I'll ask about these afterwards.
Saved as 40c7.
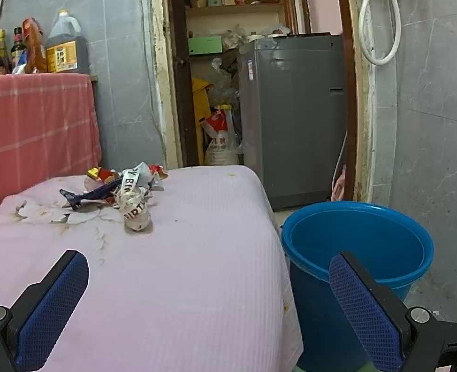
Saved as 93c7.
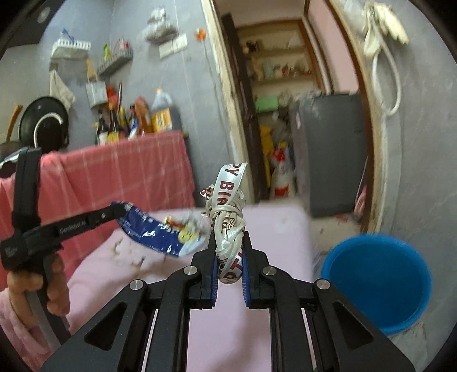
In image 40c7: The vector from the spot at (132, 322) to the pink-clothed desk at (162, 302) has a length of 0.031 m.
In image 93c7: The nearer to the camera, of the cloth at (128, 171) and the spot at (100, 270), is the spot at (100, 270).
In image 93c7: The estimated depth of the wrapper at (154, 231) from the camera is 0.222 m.
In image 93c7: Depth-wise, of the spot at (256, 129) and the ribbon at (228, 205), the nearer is the ribbon at (228, 205).
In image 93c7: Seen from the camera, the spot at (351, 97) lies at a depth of 0.808 m.
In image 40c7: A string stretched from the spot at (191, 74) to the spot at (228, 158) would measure 0.626 m.
